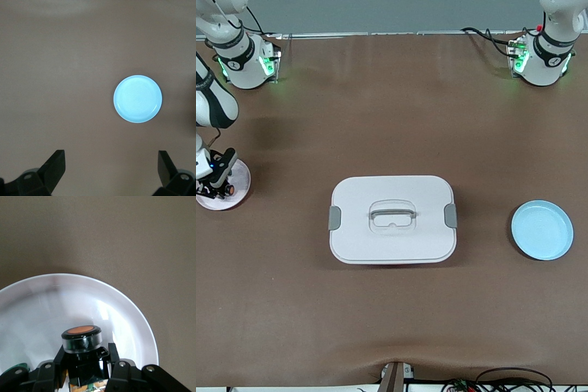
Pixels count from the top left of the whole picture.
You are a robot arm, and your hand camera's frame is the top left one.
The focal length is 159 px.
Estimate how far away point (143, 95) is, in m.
0.625
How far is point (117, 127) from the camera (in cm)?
65.1
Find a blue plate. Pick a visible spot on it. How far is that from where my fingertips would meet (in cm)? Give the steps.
Where the fingertips would meet: at (111, 159), depth ≈ 16.4 cm
Blue plate: at (137, 98), depth ≈ 62.8 cm
Ahead = object depth - fingertip depth = 62.8 - 16.4 = 46.4 cm
Right of the fingertips ≈ 7.4 cm
Down from the fingertips ≈ -6.7 cm
Total distance = sqrt(ahead^2 + right^2 + down^2) = sqrt(46.4^2 + 7.4^2 + (-6.7)^2) = 47.5 cm
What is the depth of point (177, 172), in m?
0.119
